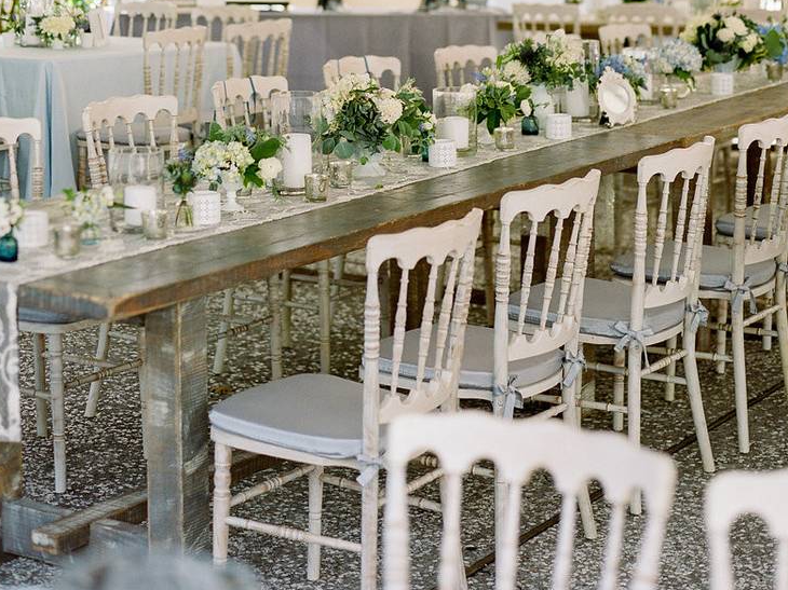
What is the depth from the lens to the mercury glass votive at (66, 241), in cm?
309.6
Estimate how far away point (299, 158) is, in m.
3.807
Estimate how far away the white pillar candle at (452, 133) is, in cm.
438.7
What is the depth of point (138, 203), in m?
3.339
